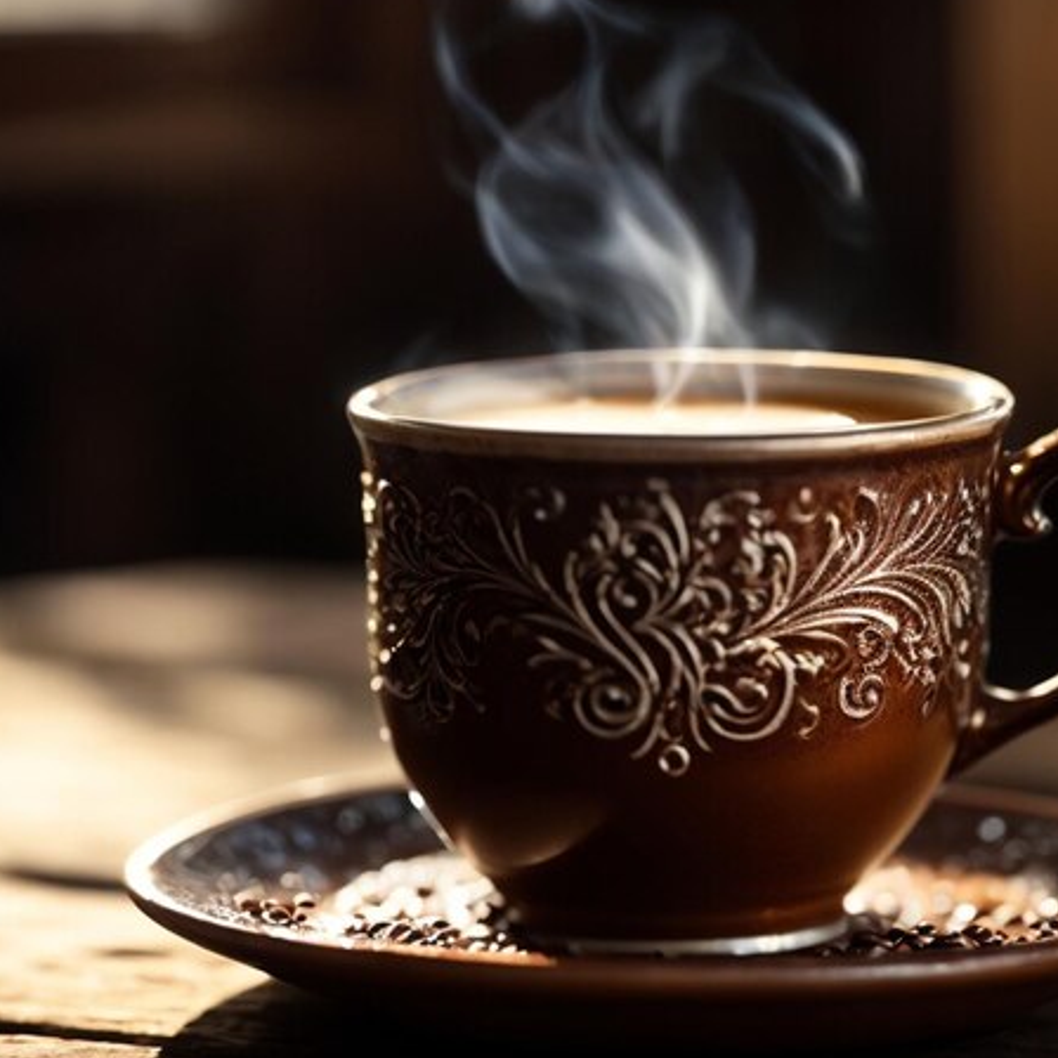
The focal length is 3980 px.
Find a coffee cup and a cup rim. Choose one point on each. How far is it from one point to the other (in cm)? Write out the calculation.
Coffee cup: at (712, 622), depth ~ 50.3 cm
Cup rim: at (697, 447), depth ~ 49.8 cm
Difference across the image ~ 2.2 cm
Depth difference = 50.3 - 49.8 = 0.5 cm
Total distance = sqrt(difference across the image**2 + depth difference**2) = sqrt(2.2**2 + 0.5**2) = 2.3 cm
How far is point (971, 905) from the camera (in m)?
0.563
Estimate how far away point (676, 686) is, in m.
0.503
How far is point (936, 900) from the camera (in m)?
0.565
